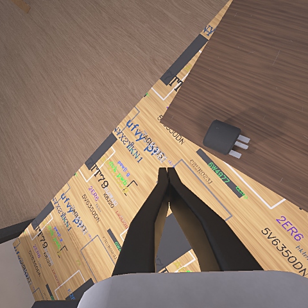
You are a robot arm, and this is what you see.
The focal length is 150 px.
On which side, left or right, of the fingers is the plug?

right

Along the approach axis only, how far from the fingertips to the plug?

about 5.5 centimetres

